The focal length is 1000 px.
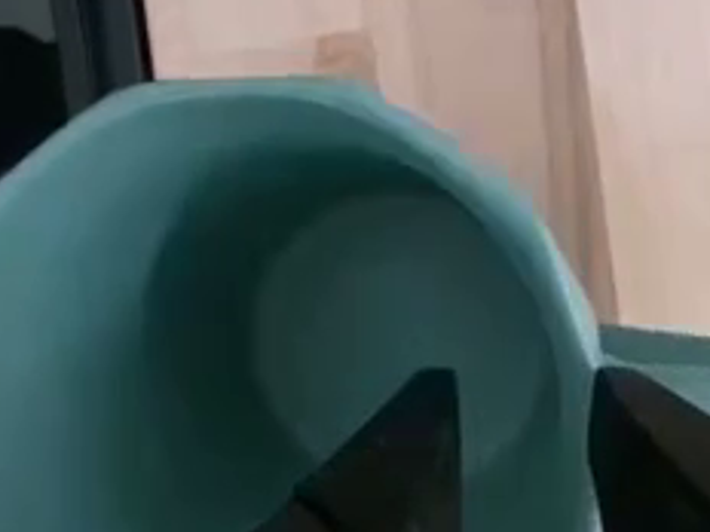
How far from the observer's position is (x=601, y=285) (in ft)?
0.669

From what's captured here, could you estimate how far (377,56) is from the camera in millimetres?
214

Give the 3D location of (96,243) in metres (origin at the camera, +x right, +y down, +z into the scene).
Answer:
(-0.037, -0.003, 0.147)

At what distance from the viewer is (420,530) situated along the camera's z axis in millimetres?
70

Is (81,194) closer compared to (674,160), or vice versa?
(81,194)

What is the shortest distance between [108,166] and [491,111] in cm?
9.8

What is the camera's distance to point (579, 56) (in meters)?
0.202

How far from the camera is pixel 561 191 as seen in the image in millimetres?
205

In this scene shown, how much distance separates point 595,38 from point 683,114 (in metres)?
0.024

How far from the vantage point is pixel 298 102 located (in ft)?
0.386

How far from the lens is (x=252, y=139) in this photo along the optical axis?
0.454ft

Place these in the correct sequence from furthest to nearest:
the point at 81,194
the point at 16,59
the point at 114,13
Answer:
1. the point at 16,59
2. the point at 114,13
3. the point at 81,194

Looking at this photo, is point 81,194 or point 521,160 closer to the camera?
point 81,194

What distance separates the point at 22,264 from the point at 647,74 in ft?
0.414

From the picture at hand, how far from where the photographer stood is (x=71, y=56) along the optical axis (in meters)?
0.232

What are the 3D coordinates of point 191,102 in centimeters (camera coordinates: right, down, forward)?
(-1.9, -2.0, 12.1)

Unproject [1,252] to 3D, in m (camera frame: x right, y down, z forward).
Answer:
(-0.046, -0.002, 0.135)

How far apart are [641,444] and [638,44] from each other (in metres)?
0.130

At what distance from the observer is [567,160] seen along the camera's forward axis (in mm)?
204

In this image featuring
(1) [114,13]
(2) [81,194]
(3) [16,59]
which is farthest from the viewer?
(3) [16,59]

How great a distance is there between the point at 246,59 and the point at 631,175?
0.088m
